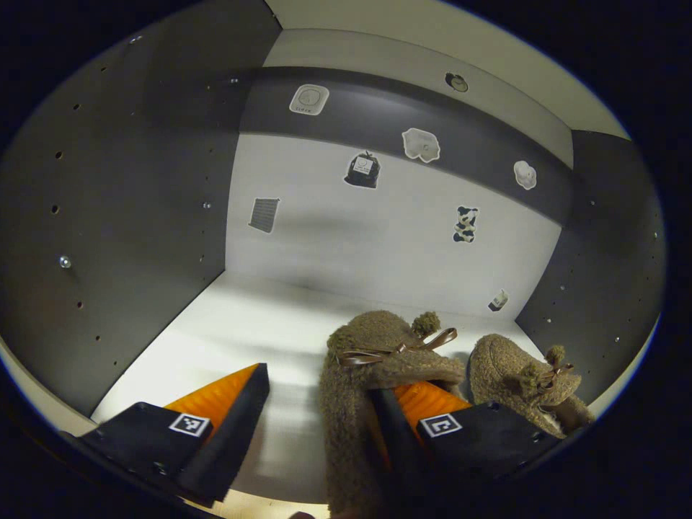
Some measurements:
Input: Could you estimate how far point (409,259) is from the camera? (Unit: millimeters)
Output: 315 millimeters
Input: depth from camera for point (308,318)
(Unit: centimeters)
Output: 26.6 centimeters
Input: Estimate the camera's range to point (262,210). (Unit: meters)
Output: 0.281 meters
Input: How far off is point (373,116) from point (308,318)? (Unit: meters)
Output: 0.287 meters
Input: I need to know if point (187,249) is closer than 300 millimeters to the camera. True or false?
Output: true
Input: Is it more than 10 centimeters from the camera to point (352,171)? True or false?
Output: true
